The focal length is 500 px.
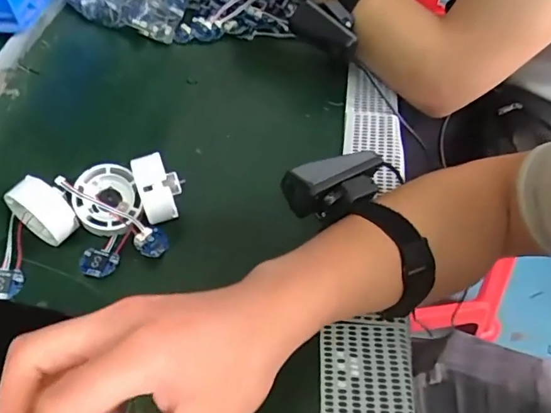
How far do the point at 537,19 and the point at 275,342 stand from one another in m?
0.359

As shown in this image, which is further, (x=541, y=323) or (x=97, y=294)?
(x=541, y=323)

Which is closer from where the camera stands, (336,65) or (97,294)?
(97,294)

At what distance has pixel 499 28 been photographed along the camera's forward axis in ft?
1.404

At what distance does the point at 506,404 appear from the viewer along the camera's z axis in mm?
467

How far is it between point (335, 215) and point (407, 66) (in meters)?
0.209

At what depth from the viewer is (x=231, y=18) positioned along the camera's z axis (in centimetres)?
57.8

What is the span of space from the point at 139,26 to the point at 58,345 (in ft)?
1.475

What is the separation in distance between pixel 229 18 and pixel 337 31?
165 millimetres

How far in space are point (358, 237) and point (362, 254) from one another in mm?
13

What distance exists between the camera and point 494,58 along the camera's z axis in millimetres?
455

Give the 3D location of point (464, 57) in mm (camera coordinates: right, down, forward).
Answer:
(172, -135, 454)

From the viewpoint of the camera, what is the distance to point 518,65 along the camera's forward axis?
467 millimetres

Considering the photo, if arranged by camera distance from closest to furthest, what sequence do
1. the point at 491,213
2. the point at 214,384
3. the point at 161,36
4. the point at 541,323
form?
the point at 214,384
the point at 491,213
the point at 161,36
the point at 541,323

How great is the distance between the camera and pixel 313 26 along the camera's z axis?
48.6 cm

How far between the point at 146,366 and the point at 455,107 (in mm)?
408

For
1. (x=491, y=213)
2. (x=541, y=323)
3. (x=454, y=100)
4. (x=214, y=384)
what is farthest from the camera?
(x=541, y=323)

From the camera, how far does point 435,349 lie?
1.771ft

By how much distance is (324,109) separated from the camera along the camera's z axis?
0.501 meters

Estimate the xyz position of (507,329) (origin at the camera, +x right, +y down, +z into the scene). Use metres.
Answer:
(0.506, 0.268, 1.089)

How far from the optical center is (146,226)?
0.394m

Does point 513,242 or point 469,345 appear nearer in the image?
point 513,242

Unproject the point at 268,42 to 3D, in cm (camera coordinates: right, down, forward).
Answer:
(-0.8, -18.9, 57.8)
